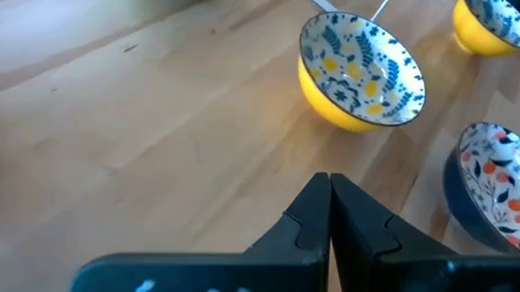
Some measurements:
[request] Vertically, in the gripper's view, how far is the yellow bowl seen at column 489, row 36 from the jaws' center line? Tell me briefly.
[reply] It's 35 millimeters up.
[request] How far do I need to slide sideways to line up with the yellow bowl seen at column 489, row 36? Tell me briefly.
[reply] Looks like 226 millimeters to the right.
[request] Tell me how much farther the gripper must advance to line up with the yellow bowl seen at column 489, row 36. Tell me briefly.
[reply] Something like 329 millimeters.
